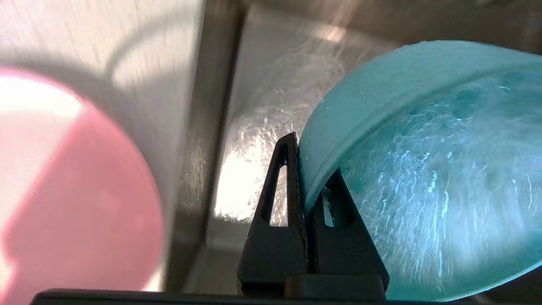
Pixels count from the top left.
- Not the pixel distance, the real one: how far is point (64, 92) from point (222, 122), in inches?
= 9.7
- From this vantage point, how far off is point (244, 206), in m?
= 0.450
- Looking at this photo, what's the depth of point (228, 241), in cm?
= 45.4
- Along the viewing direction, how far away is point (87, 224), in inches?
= 8.3
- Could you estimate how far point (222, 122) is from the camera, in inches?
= 16.7
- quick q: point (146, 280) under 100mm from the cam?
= no
